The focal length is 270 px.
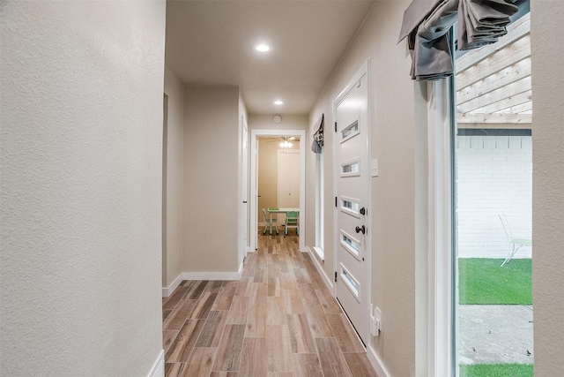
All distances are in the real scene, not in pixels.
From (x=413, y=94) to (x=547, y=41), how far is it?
26.9 inches

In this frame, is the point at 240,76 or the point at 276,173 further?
the point at 276,173

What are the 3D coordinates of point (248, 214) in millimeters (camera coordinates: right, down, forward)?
(-595, 476, 4891)

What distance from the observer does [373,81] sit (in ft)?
6.35

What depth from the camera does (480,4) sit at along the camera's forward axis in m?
0.94

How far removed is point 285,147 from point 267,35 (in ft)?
17.8

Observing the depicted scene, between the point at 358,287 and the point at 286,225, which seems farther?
the point at 286,225

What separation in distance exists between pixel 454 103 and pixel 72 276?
1.71 meters

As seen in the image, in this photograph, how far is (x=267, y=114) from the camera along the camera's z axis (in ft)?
16.2

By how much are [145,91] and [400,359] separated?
6.51 ft

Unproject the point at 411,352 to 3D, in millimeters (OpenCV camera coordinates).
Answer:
(662, 841, 1395)

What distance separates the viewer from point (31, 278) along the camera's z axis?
0.71 metres

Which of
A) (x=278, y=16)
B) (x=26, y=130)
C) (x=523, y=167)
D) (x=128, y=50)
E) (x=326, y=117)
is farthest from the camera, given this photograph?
(x=326, y=117)

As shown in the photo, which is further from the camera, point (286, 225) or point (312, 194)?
point (286, 225)

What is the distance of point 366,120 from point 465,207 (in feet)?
3.36

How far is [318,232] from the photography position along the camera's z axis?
4395mm

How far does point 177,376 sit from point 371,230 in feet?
5.18

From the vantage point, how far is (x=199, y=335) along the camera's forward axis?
2.19m

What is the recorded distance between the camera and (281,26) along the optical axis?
2221 millimetres

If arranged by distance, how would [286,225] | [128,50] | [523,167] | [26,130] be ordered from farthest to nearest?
[286,225] → [128,50] → [523,167] → [26,130]

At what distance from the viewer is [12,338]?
657 mm

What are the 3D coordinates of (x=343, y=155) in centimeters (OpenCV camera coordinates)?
(60, -32, 268)

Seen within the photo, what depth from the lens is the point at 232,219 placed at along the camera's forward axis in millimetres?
3562
